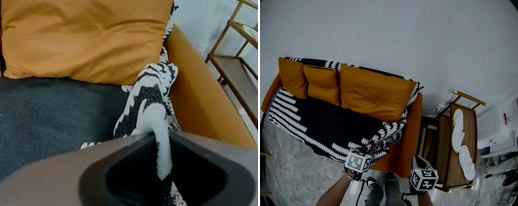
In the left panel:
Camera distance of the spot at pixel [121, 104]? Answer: 42.3 centimeters
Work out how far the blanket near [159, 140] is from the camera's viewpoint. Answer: 10.5 centimeters
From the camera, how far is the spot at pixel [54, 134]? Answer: 35.1 centimeters
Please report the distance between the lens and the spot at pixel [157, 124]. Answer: 10.6 centimeters
